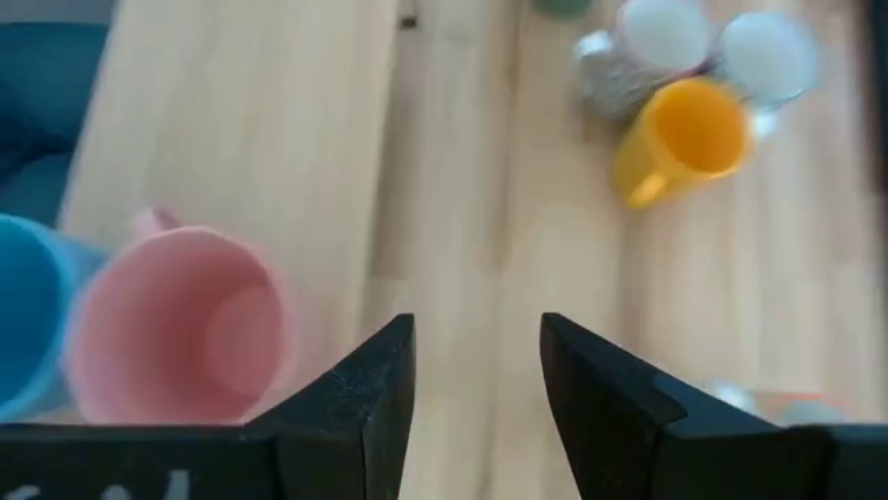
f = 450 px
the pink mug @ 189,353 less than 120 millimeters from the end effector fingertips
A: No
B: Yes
A

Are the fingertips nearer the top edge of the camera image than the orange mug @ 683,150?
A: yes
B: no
B

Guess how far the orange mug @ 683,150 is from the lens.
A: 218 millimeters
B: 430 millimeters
B

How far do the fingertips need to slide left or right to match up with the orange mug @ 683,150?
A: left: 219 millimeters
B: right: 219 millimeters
B

